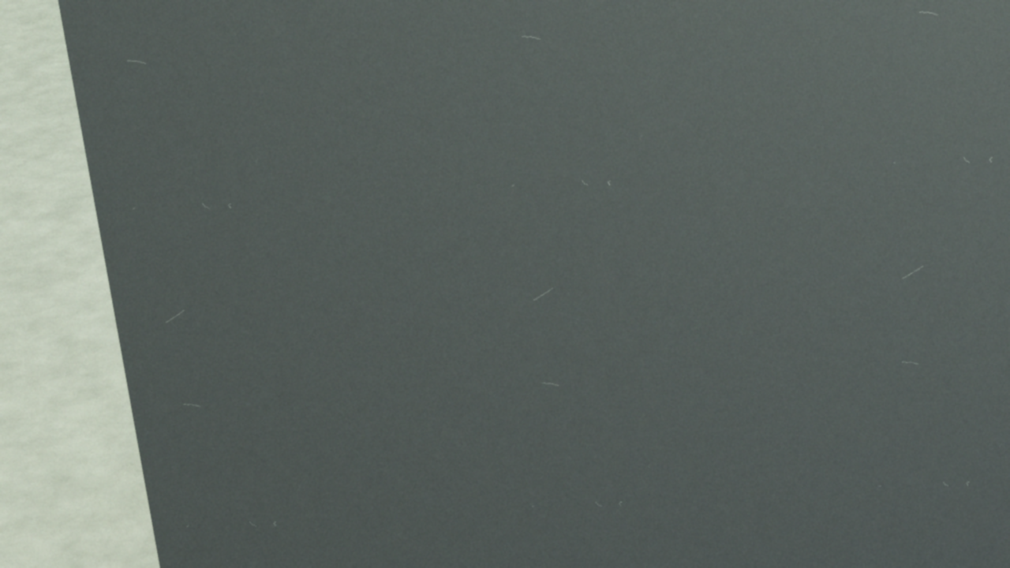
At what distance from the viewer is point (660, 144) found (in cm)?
34.0

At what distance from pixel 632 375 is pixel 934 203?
73 mm

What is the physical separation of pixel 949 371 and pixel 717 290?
55mm

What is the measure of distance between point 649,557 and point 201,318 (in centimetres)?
11.6

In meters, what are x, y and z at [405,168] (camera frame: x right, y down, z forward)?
(-0.020, -0.024, 0.342)

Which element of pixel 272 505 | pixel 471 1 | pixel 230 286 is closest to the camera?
pixel 471 1

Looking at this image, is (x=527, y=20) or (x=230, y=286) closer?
(x=527, y=20)

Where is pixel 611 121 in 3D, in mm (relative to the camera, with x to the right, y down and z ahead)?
(21, -33, 338)

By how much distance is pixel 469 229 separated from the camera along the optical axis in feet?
1.14

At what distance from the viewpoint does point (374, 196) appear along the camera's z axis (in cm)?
34.4

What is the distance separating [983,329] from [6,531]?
2.19 metres

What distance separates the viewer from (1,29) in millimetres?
4664

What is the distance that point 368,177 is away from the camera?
343mm

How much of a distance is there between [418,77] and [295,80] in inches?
0.97

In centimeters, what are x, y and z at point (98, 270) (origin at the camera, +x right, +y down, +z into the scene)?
(-76.7, -2.5, 315.2)

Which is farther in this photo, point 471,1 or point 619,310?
point 619,310

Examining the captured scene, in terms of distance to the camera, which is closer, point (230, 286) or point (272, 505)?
point (230, 286)

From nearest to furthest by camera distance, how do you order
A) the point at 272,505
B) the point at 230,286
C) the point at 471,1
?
the point at 471,1 < the point at 230,286 < the point at 272,505

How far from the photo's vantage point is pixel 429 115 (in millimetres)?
337

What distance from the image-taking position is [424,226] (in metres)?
0.35

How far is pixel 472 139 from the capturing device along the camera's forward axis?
33.9 centimetres

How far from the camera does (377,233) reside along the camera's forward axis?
1.142 ft

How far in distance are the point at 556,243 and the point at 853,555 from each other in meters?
0.10
